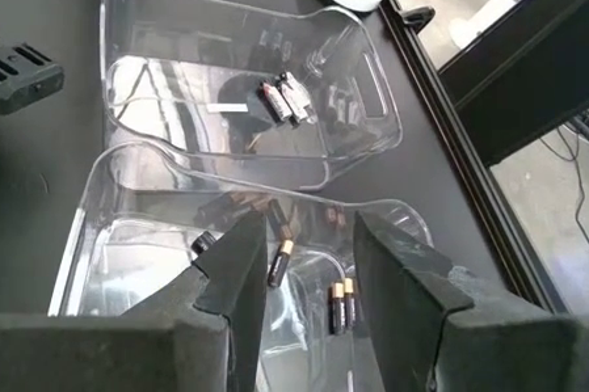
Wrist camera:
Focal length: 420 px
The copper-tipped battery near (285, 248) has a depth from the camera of 0.37 m.
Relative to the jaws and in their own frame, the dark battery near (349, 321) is 0.06 m to the right, 0.20 m down and 0.19 m forward.
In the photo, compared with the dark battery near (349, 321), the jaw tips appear higher.
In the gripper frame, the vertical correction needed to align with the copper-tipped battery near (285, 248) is 0.15 m down.
